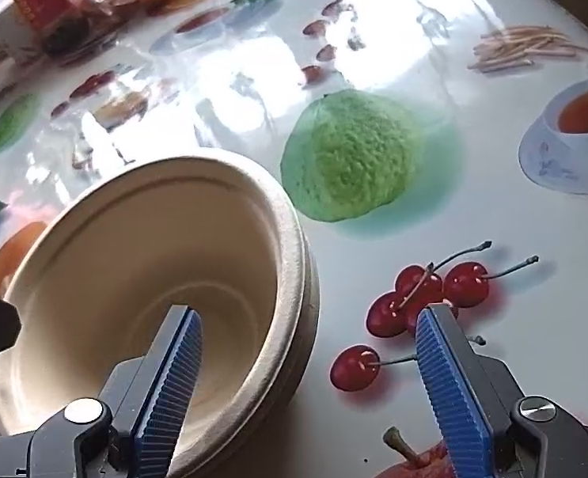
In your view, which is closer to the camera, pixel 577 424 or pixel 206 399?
pixel 577 424

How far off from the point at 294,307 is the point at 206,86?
0.784ft

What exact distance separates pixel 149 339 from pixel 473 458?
154mm

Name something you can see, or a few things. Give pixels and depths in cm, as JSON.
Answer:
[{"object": "bowls", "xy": [149, 285], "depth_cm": 20.1}]

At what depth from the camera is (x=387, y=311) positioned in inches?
7.24

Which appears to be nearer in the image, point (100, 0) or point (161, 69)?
point (161, 69)

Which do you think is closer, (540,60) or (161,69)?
(540,60)

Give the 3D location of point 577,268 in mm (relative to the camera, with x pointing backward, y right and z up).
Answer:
(-158, 104, -13)

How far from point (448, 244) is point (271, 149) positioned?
0.117 metres

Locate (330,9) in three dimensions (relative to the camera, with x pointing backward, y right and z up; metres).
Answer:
(-0.329, 0.026, 0.168)

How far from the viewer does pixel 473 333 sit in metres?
0.164

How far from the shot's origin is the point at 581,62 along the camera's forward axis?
0.684 ft

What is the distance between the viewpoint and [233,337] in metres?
0.186

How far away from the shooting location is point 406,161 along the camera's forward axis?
22.1cm

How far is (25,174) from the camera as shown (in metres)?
0.354

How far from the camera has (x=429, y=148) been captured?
21.9 centimetres

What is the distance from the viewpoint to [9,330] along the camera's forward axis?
0.491 feet

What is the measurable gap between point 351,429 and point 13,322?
0.125 meters
